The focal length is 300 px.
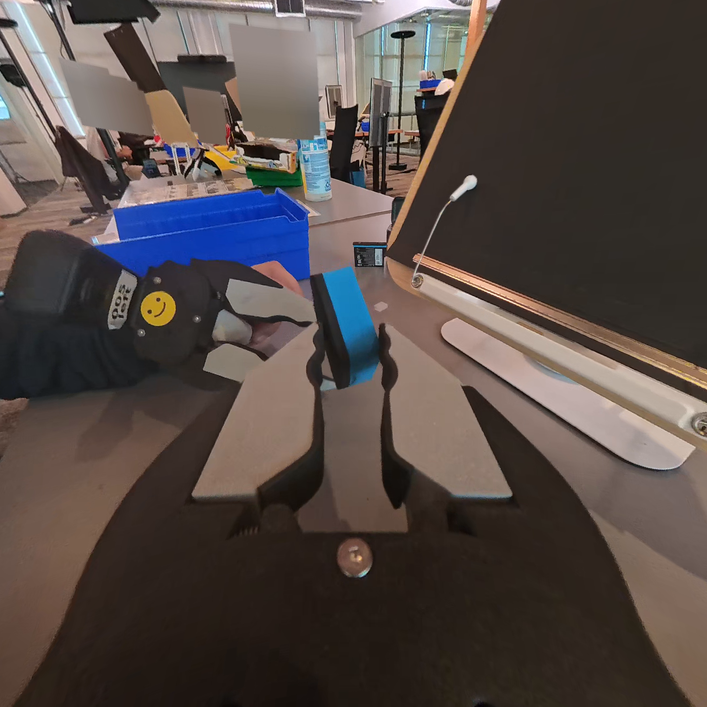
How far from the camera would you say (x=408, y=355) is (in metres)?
0.108

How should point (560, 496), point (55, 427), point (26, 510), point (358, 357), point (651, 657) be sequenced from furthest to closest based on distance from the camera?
point (55, 427), point (26, 510), point (358, 357), point (560, 496), point (651, 657)

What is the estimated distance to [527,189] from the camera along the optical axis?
214mm

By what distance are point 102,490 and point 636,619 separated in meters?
0.296

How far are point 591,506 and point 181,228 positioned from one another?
2.195 ft

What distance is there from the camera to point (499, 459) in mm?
71

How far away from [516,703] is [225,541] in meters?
0.048

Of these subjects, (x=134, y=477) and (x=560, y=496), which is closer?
(x=560, y=496)

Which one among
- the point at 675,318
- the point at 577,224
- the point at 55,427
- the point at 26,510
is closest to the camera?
the point at 675,318

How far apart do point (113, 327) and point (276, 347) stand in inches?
6.44

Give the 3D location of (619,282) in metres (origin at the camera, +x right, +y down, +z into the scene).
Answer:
(0.156, -0.042, 0.175)

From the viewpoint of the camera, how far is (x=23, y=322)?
0.271m

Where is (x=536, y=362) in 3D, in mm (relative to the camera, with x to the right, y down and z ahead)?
(186, 10, 302)

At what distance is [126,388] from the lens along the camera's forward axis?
1.008 feet

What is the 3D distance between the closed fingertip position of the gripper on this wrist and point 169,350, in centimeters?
14.8

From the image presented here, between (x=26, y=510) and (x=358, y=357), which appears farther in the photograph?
(x=26, y=510)

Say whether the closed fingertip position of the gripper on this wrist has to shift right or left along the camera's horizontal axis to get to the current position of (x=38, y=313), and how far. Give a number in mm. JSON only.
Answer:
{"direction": "left", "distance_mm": 146}

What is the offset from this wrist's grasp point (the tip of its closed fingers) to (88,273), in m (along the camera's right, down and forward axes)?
(-0.136, -0.027, 0.001)

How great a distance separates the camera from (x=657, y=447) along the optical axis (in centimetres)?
22.3

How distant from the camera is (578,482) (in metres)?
0.210

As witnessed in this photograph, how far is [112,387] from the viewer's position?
0.306 meters

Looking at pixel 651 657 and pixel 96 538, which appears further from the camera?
pixel 96 538

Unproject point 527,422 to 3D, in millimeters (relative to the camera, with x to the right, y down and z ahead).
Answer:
(147, 58, 251)

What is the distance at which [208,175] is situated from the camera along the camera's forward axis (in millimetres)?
1380

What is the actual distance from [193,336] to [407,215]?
0.224 meters

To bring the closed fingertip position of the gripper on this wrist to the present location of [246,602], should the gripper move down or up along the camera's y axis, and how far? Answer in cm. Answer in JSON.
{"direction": "down", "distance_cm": 5.2}

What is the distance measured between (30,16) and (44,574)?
25.671 ft
